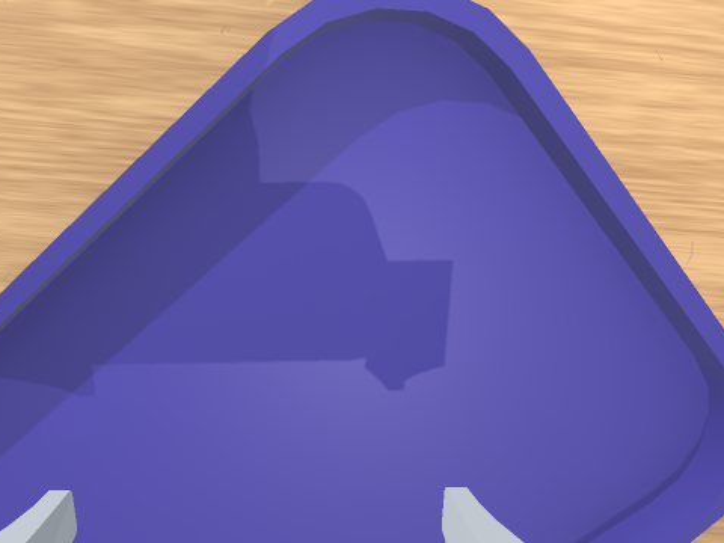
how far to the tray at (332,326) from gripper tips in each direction 0.9 inches right, 1.4 inches up and 1.9 inches forward from the fingertips.
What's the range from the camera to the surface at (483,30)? Somewhere near 5.5 inches.
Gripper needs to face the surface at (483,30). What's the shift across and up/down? 2.4 inches right and 5.1 inches up to line up with the surface at (483,30).
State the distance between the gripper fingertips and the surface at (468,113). About 5.3 inches straight-line.
